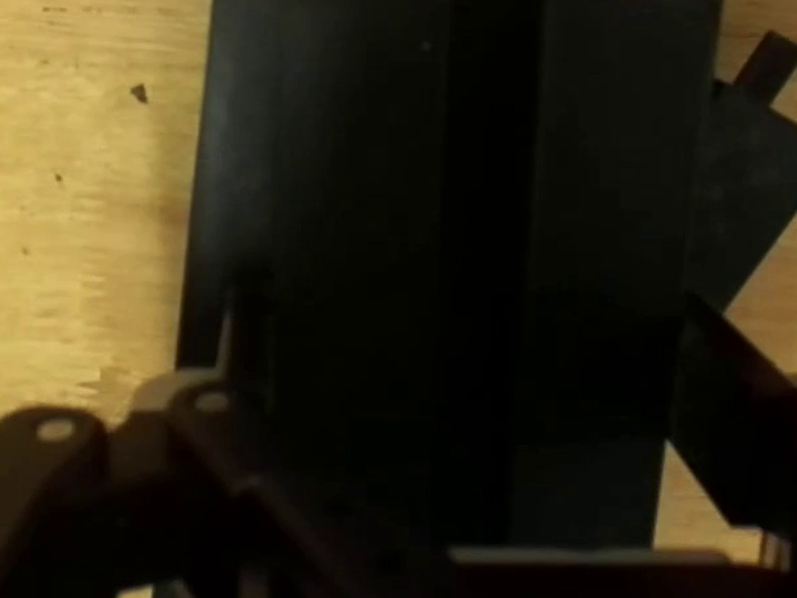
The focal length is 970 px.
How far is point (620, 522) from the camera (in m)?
0.161
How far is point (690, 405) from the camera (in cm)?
15.1
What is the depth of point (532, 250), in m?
0.145
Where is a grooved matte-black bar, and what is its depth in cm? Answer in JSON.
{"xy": [626, 36], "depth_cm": 13.7}
